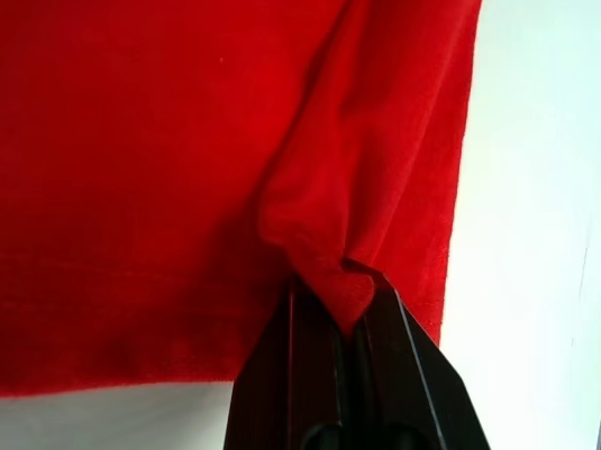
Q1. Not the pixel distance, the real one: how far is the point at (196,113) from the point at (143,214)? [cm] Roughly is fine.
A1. 2 centimeters.

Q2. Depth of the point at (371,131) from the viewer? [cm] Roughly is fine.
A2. 10 centimeters.

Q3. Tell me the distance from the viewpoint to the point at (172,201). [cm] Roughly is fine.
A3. 8 centimeters.

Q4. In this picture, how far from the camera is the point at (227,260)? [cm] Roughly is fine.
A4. 8 centimeters.

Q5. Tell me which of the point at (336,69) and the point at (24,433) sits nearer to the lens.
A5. The point at (24,433).

